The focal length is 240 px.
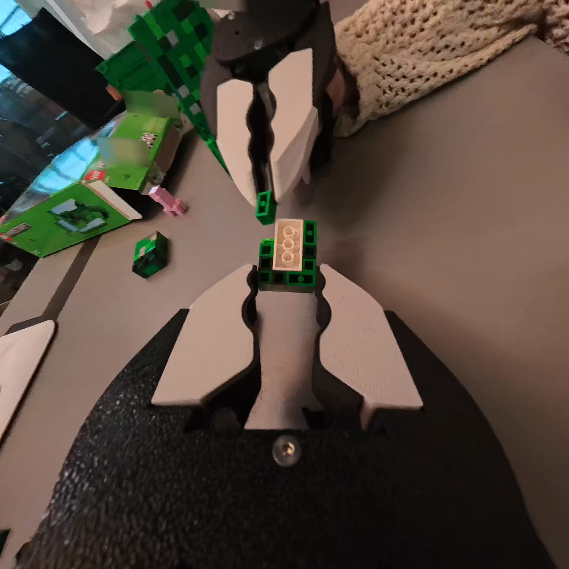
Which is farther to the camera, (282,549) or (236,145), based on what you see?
(236,145)

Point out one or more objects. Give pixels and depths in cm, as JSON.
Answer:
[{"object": "small green cube", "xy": [150, 255], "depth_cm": 26.1}, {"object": "tall green model", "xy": [172, 52], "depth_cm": 21.2}, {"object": "small green brick block", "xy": [300, 278], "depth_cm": 13.0}, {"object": "green set box", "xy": [70, 221], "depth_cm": 36.6}, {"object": "white brick", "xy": [287, 244], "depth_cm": 13.9}]

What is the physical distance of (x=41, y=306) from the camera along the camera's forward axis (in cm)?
35.6

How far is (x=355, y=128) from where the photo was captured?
0.238 metres

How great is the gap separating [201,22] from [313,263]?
9.57 inches

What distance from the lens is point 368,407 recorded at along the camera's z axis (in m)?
0.062

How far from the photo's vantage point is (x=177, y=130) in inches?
15.63

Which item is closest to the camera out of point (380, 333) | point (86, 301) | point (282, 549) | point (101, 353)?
point (282, 549)

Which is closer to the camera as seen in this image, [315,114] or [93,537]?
[93,537]

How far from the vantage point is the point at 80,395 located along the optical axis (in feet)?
0.734

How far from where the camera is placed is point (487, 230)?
0.144 m

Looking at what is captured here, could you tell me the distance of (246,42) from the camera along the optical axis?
153 mm

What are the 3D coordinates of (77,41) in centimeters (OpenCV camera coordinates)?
(-93.5, -109.4, 107.7)

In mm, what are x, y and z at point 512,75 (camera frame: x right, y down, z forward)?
(184, -169, 193)

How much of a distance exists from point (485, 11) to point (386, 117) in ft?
0.307

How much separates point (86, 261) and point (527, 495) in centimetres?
49.5

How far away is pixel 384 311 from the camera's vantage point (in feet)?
0.306

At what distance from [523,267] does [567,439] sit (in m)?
0.079
